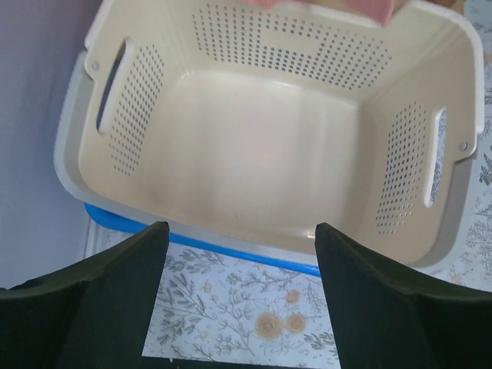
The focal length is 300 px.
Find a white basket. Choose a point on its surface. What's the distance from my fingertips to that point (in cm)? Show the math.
Where the fingertips would meet: pixel (240, 226), depth ≈ 14.9 cm
White basket: pixel (257, 126), depth ≈ 47.1 cm
Ahead = object depth - fingertip depth = 47.1 - 14.9 = 32.2 cm
Right of the fingertips ≈ 1.9 cm
Down from the fingertips ≈ -11.7 cm
Distance = √(ahead² + right² + down²) = √(32.2² + 1.9² + (-11.7)²) = 34.3 cm
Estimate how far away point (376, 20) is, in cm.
23.7
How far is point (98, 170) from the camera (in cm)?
31.0
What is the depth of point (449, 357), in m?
0.057
